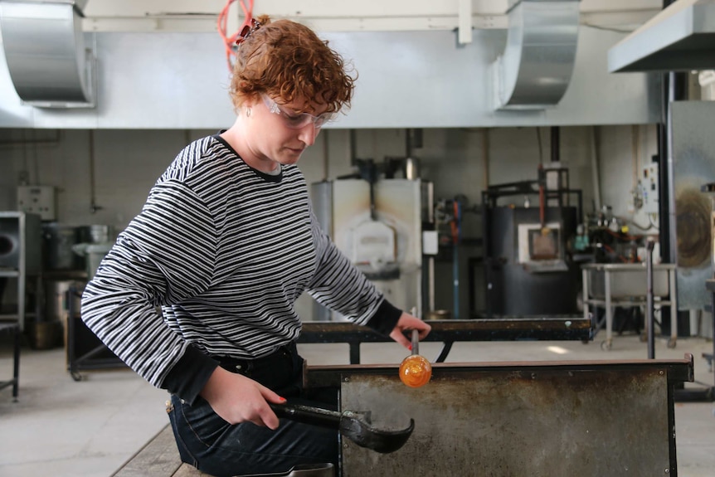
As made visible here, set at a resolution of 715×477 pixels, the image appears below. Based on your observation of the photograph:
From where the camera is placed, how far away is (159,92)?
578 cm

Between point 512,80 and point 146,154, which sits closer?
point 512,80

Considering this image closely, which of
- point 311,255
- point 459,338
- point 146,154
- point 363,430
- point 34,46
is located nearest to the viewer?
point 363,430

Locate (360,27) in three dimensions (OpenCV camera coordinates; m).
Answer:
(0.03, -1.91, 6.39)

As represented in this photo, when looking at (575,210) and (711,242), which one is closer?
(711,242)

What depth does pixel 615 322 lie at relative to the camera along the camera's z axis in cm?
712

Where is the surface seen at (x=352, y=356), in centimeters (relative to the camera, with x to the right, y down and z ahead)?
(-1, 36, 218)

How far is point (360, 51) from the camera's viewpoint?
5887 millimetres

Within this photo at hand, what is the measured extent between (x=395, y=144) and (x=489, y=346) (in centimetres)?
280

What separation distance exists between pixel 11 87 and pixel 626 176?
19.5ft

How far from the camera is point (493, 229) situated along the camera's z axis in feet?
23.4

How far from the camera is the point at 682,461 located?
10.4 ft

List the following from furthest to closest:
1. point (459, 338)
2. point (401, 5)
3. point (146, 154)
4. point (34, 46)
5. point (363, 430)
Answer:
point (146, 154), point (401, 5), point (34, 46), point (459, 338), point (363, 430)

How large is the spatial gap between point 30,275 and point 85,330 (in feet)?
6.24

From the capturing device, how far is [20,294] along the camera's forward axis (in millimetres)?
6348

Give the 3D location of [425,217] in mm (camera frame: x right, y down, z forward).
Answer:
(708, -214, 7289)

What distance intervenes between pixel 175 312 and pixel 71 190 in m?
7.28

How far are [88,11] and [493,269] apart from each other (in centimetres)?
452

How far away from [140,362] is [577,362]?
811 mm

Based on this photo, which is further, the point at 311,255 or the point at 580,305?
the point at 580,305

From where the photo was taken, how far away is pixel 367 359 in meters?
5.77

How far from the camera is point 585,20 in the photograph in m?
6.25

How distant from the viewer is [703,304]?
5.34 meters
